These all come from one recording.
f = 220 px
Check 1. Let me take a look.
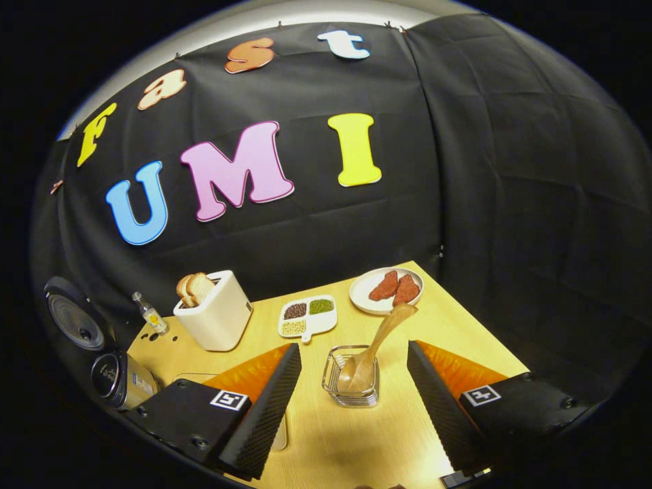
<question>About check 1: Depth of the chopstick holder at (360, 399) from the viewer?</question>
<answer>24.4 cm.</answer>
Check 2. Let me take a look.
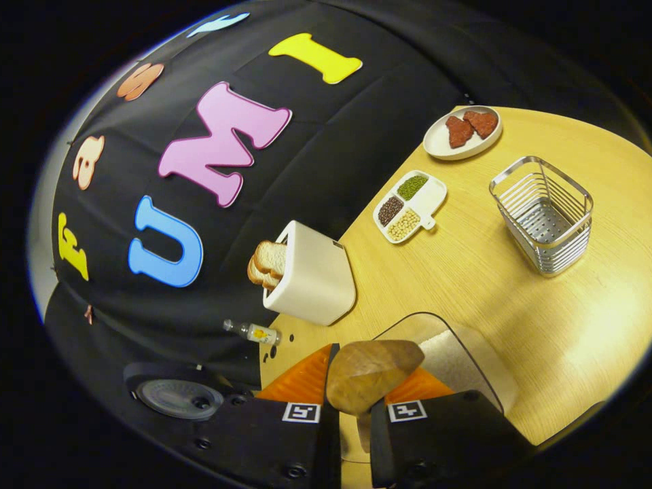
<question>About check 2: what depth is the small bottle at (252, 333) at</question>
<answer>56.8 cm.</answer>
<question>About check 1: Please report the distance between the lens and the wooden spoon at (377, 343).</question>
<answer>26.3 cm.</answer>
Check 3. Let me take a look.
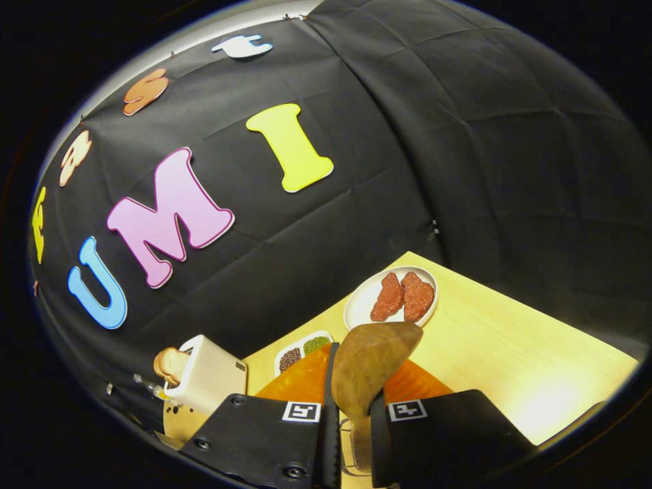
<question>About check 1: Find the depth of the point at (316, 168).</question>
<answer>69.4 cm.</answer>
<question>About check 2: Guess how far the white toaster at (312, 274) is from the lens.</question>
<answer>37.3 cm.</answer>
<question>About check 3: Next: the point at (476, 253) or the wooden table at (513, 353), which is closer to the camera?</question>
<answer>The wooden table at (513, 353).</answer>
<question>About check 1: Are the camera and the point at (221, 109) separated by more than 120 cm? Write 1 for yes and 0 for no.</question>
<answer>0</answer>
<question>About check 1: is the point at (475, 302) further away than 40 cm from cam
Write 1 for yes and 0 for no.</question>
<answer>1</answer>
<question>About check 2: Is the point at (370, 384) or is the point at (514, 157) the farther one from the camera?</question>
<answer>The point at (514, 157).</answer>
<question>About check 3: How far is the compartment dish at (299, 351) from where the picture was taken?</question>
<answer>42.8 cm.</answer>
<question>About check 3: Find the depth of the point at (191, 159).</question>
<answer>47.3 cm.</answer>
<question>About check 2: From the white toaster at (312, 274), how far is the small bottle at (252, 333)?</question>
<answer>36.2 cm.</answer>
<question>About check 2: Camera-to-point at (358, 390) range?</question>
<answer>6.8 cm.</answer>
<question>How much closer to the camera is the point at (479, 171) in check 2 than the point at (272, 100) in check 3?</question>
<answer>23.0 cm.</answer>
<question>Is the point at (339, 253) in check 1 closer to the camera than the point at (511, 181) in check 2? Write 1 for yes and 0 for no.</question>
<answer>0</answer>
